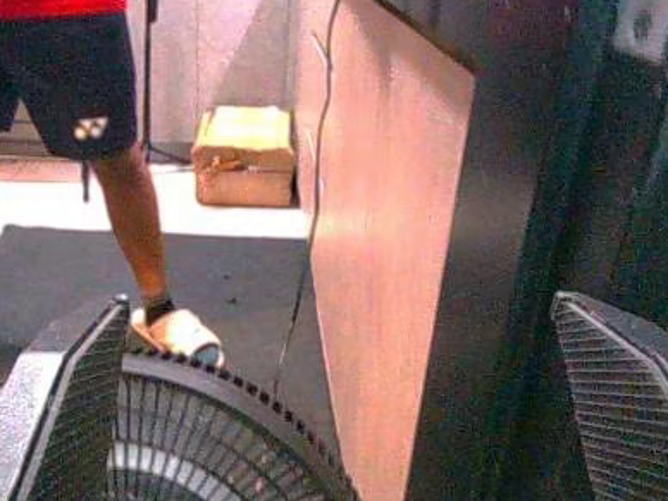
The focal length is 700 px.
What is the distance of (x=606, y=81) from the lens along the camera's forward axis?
232 millimetres

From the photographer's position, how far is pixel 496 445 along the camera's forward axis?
1.037ft

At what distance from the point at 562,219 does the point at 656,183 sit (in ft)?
0.15

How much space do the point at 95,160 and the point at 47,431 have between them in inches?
49.72

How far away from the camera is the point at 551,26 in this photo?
0.823ft

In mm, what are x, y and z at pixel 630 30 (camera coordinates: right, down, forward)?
(89, -67, 219)

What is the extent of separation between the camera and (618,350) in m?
0.10

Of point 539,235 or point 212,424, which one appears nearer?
point 539,235

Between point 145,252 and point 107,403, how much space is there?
4.467 ft

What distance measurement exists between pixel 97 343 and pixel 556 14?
211 millimetres

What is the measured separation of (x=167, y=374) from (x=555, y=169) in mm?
276

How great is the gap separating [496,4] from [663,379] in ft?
0.82

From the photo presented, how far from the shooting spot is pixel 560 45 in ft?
0.80

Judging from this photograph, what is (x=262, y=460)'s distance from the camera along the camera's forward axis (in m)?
0.45

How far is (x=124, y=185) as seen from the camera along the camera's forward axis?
4.329 feet

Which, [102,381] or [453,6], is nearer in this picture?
[102,381]

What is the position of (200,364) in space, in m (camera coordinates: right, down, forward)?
(-0.087, 0.073, 0.449)

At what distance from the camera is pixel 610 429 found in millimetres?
100

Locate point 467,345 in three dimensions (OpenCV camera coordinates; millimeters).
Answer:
(61, 44, 337)

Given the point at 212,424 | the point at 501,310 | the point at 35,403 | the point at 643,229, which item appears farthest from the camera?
the point at 212,424

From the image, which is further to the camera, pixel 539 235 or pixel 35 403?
pixel 539 235

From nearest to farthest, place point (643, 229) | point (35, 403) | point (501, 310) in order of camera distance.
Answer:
point (35, 403)
point (643, 229)
point (501, 310)

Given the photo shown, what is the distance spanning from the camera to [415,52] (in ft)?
2.42
